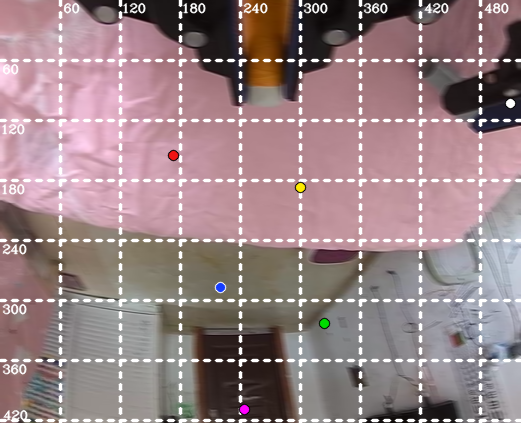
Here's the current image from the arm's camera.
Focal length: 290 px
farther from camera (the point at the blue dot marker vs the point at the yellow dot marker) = The point at the blue dot marker.
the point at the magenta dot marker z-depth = 232.5 centimetres.
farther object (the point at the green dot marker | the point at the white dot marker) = The point at the green dot marker.
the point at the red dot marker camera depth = 18.3 centimetres.
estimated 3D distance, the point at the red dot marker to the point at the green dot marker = 267.5 centimetres.
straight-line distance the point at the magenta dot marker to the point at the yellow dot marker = 288.0 centimetres.
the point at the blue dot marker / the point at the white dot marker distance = 207.0 centimetres.
